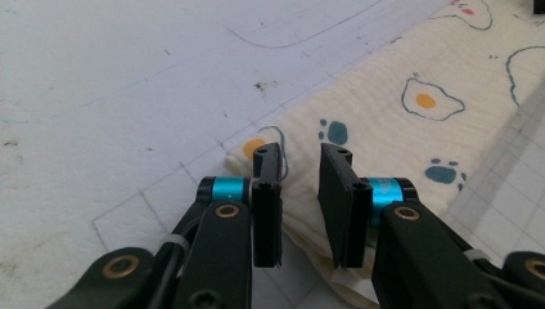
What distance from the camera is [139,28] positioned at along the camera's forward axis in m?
0.17

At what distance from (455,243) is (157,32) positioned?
180 millimetres

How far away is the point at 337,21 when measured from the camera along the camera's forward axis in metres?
0.20

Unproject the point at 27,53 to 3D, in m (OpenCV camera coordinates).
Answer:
(-0.130, -0.054, 0.147)

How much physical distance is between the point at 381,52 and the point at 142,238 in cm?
15.6

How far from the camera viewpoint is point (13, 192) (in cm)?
10.8

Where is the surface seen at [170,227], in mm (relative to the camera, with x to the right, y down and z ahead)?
(-40, 28, 108)

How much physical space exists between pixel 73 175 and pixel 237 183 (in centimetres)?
7.9

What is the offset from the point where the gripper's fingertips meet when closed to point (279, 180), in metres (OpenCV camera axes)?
(-0.008, 0.000, -0.032)

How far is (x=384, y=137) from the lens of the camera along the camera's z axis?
127 mm

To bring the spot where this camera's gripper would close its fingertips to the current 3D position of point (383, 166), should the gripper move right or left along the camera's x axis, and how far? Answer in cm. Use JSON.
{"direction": "right", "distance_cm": 3.6}

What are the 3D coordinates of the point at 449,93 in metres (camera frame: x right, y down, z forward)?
(0.099, -0.034, 0.155)

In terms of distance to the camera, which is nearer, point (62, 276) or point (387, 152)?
point (62, 276)

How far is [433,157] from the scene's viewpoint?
0.400 feet

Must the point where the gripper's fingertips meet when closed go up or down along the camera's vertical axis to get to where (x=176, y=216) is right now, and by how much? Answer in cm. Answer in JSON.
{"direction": "down", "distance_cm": 1.7}

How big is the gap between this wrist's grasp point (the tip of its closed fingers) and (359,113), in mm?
44

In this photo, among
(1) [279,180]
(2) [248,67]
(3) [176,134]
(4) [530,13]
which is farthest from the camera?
(4) [530,13]

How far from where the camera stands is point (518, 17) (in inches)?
7.94

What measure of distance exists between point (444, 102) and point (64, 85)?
19.8cm

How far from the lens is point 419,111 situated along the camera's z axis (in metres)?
0.14

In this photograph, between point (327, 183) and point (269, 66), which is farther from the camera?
point (269, 66)

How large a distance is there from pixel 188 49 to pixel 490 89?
0.18 m

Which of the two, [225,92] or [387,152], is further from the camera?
[225,92]

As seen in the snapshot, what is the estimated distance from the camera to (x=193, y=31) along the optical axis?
17.3 cm

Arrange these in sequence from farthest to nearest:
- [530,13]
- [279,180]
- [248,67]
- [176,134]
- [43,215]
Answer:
[530,13]
[248,67]
[176,134]
[43,215]
[279,180]

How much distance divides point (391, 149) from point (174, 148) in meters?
0.10

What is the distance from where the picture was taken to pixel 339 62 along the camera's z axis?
6.81 inches
